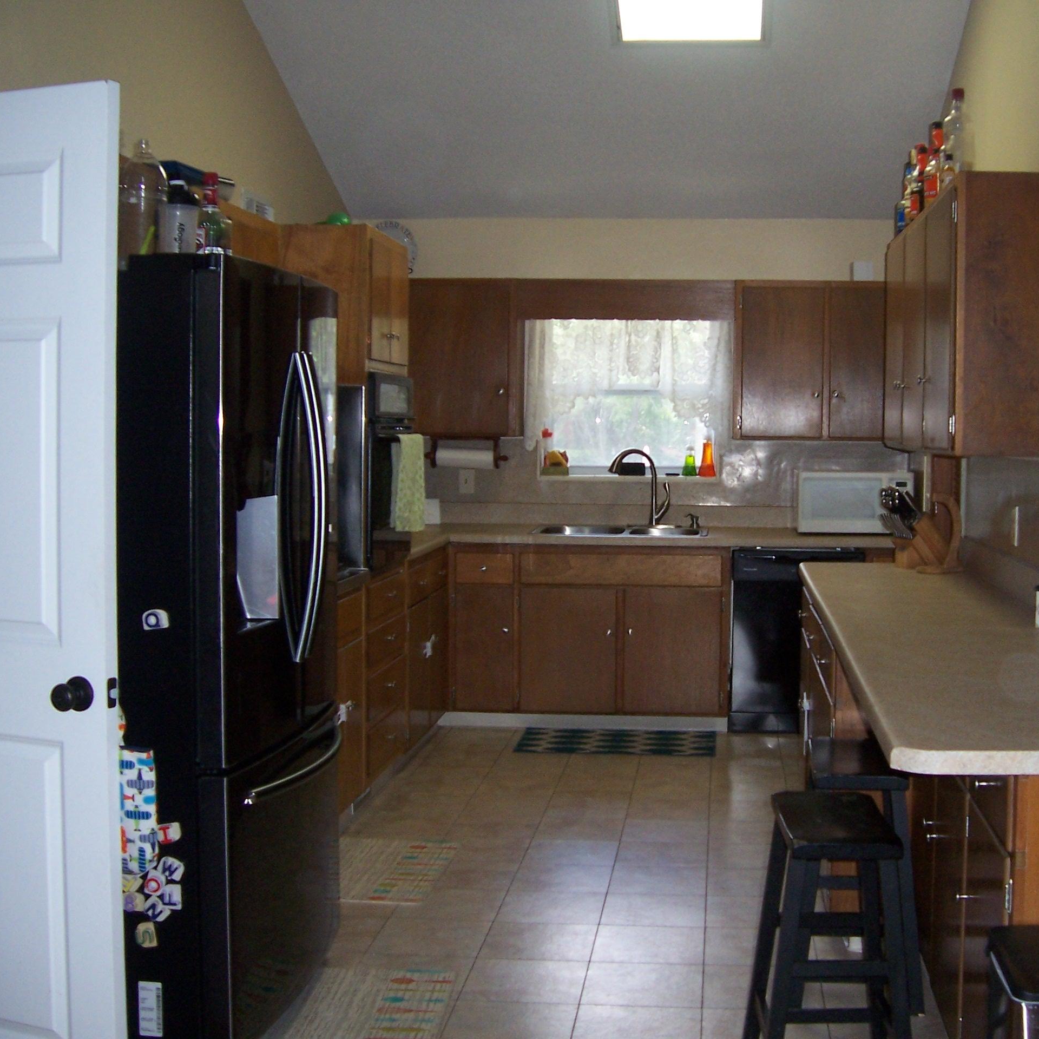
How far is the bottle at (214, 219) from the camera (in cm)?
330.2
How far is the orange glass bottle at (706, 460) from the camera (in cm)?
732.6
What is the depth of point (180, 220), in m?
3.190
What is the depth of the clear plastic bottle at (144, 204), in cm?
315.7
